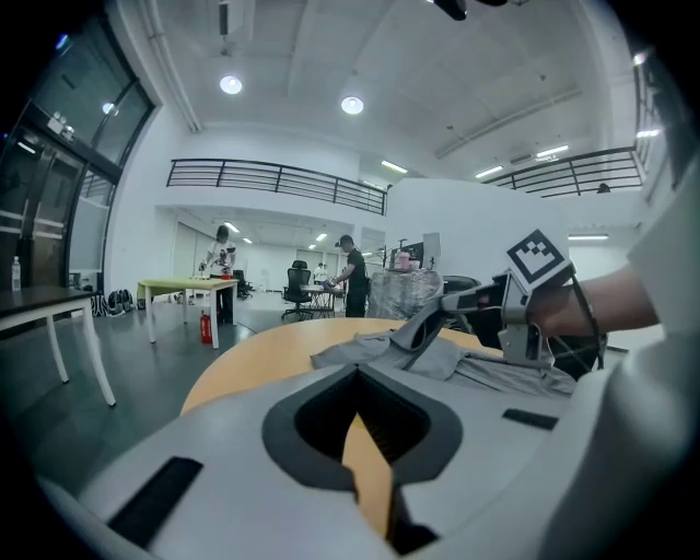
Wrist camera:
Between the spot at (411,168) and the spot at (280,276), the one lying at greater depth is the spot at (280,276).
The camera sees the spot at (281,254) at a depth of 7.0 metres.
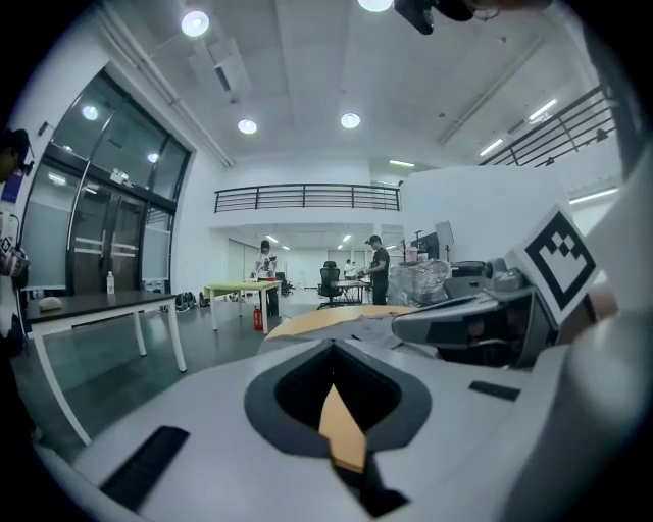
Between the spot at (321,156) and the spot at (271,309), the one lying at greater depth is the spot at (321,156).
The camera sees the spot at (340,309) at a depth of 1.0 metres.
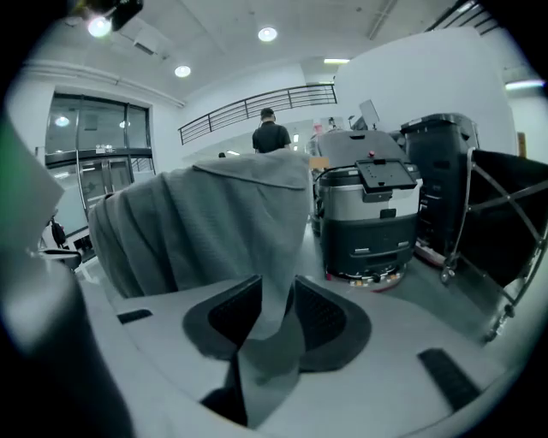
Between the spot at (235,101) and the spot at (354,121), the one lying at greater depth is the spot at (235,101).
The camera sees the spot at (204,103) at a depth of 3.8 metres.
